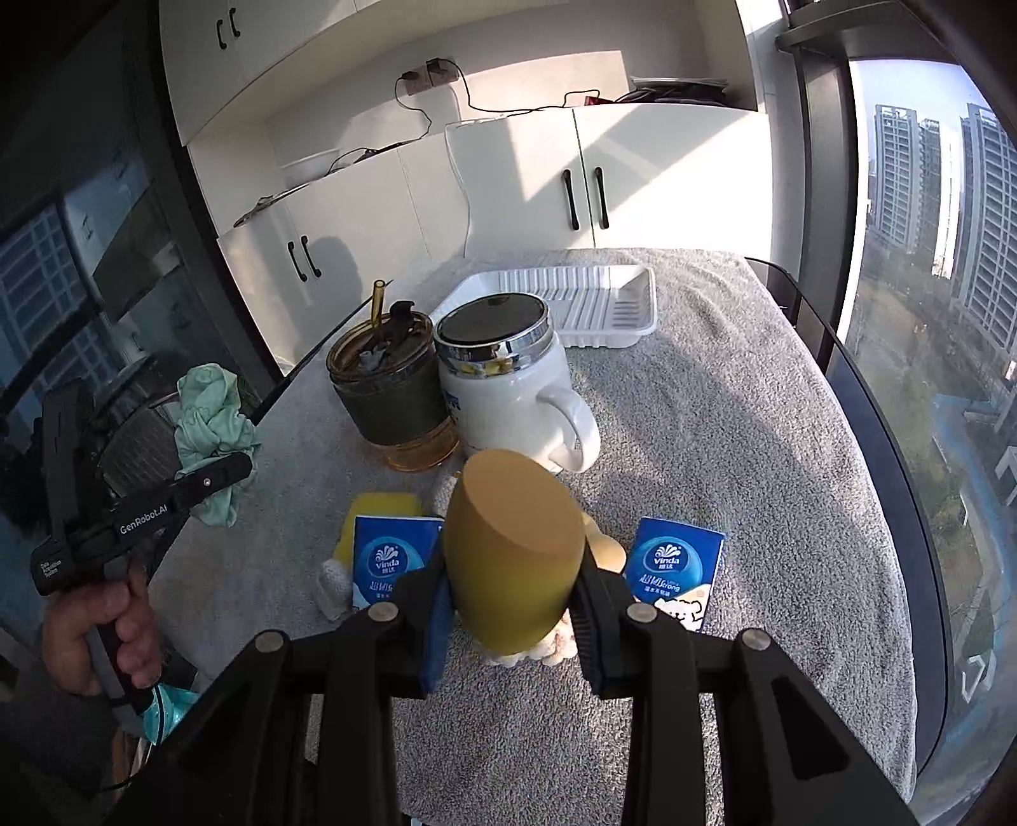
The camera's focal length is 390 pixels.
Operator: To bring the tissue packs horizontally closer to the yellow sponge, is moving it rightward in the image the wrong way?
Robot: Yes.
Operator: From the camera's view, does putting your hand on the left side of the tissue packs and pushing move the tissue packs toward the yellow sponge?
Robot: No.
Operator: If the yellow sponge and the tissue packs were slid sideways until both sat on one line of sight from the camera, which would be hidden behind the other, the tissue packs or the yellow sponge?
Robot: The tissue packs.
